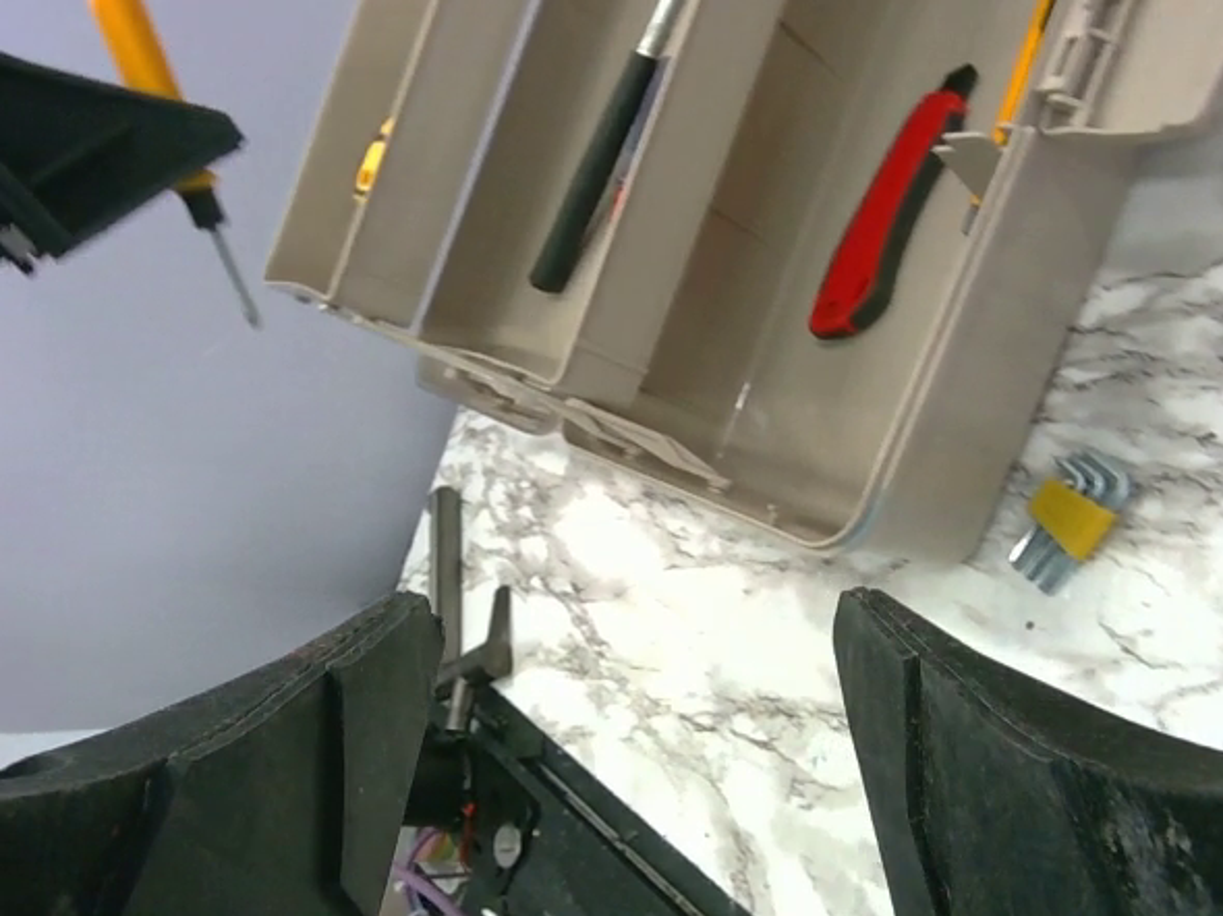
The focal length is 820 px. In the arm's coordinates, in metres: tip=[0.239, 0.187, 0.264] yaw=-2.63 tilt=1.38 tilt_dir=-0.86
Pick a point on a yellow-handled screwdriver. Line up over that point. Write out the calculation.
Yellow-handled screwdriver: pixel (150, 81)
Where the gripper would land: (1125, 736)
Offset right in the picture ≈ -0.188 m
Offset up in the picture ≈ 0.235 m
Picture right, in the arm's axes = (cos(yaw), sin(yaw)) = (cos(-2.63), sin(-2.63)) = (-0.872, -0.490)
Picture up, in the arm's axes = (-sin(yaw), cos(yaw)) = (0.490, -0.872)
Move = offset right * picture right + offset up * picture up = -0.188 * (-0.872, -0.490) + 0.235 * (0.490, -0.872) = (0.279, -0.113) m
Target = tip + move = (0.239, 0.187) + (0.279, -0.113) = (0.518, 0.074) m
Distance to move = sqrt(0.279^2 + (-0.113)^2) = 0.301 m
Already lined up (within 0.02 m)? 0.301 >= 0.02, so no
